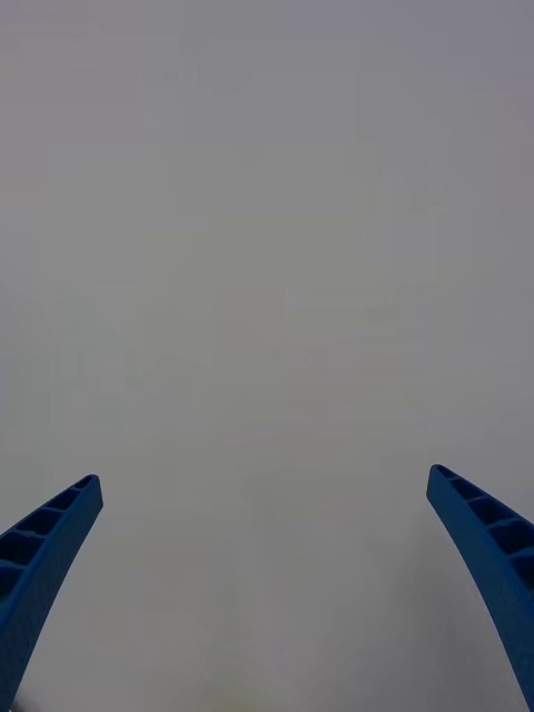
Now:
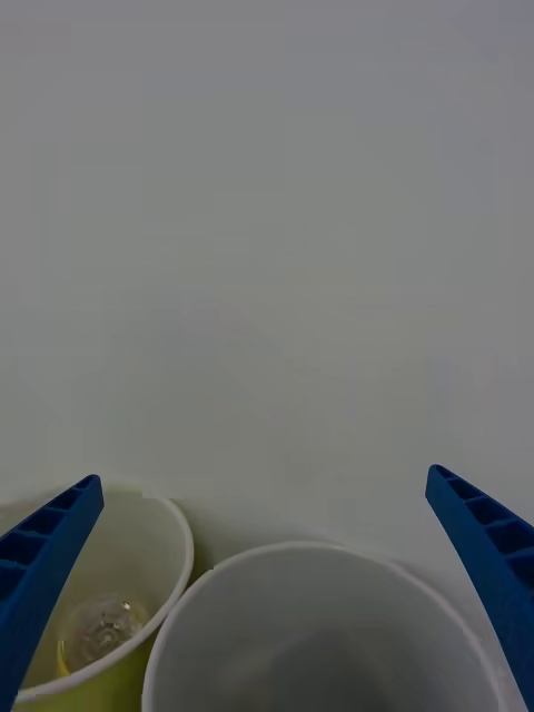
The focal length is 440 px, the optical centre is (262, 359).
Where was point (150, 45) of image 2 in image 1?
out of view
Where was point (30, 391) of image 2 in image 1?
[196, 546]
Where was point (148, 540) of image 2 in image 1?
out of view
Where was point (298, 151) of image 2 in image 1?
out of view
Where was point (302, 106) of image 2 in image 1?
out of view
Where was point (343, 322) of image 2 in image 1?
out of view
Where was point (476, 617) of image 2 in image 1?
out of view
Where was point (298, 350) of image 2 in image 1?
out of view
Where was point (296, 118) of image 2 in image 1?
out of view
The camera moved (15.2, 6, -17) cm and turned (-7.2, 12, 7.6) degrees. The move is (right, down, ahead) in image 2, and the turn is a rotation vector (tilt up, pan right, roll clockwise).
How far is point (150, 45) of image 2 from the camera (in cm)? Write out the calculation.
Match in image 1: out of view, so can't triangulate
Estimated depth ≈ 32.4 cm
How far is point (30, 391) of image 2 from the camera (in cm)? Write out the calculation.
Match in image 1: (196, 546)
Lens distortion: small
Corrected for the turn = (196, 546) rotated by (7.2, -12, -7.6) degrees = (125, 504)
Disparity in y = 504 - 391 = 113 px
Pixels from centre = 504 - 359 = 145 px
Depth = (focal length × move down - pixels from centre × move ahead) / disparity = (440 × 6 - 145 × (-17)) / 113 = (2640 - (-2465)) / 113 = 5105 / 113 = 45.2 cm
